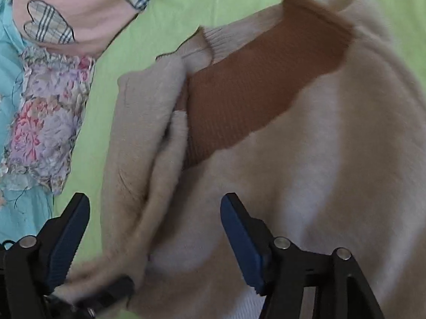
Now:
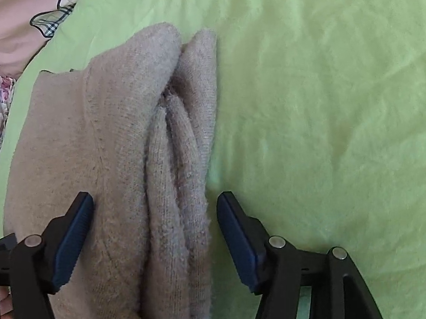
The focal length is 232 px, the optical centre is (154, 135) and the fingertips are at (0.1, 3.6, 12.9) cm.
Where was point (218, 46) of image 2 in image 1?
out of view
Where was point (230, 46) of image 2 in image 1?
[389, 1]
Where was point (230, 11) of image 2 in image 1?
out of view
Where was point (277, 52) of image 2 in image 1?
out of view
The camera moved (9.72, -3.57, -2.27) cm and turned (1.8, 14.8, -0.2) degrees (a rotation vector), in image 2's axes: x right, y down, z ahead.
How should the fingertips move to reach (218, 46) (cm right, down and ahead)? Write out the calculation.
Same point in image 1: out of view, so can't triangulate
Depth ≈ 15.1 cm
Right of the camera ≈ 4.6 cm
Down from the camera ≈ -6.3 cm
From the fingertips = (right, down, depth) - fingertips = (4.6, -6.3, 15.1) - (0.1, 3.6, 12.9) = (4.5, -9.9, 2.2) cm
Between the fingers? no
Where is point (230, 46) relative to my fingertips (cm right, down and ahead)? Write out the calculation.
Same point in image 1: (389, 1)
Lens distortion: too large to triangulate
Depth ≈ 14.3 cm
Right of the camera ≈ 5.2 cm
Down from the camera ≈ -6.1 cm
From the fingertips = (right, down, depth) - fingertips = (5.2, -6.1, 14.3) - (0.1, 3.6, 12.9) = (5.1, -9.7, 1.4) cm
Between the fingers? no
